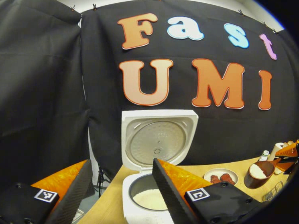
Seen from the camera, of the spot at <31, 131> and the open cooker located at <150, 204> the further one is the spot at <31, 131>.
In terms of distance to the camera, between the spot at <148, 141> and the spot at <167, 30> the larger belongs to the spot at <167, 30>.
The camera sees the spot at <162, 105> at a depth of 768 mm.
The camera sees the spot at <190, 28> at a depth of 648 mm.
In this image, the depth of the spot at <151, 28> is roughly 699 mm.
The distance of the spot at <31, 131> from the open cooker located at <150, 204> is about 626 mm.
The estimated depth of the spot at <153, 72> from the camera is 748 mm.
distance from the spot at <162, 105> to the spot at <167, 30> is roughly 561 mm
